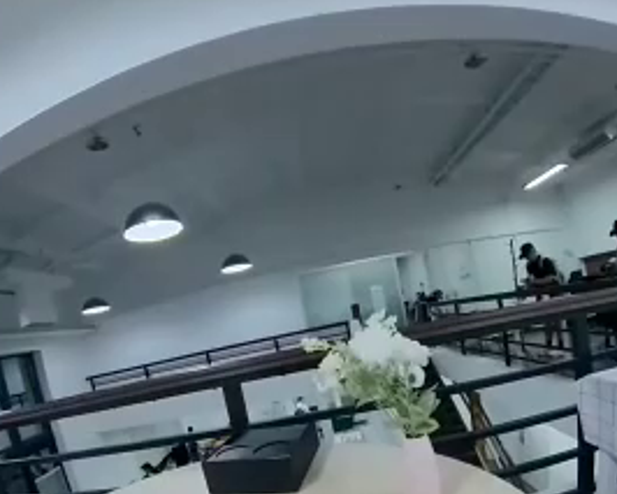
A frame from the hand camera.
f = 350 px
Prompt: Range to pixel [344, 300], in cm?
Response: About 613.2 cm.

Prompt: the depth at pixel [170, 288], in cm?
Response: About 559.5 cm.

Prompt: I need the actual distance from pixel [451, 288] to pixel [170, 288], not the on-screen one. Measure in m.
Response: About 4.642 m.

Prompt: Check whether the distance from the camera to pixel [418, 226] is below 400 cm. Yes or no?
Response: No.

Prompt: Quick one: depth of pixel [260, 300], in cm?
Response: About 589.0 cm.

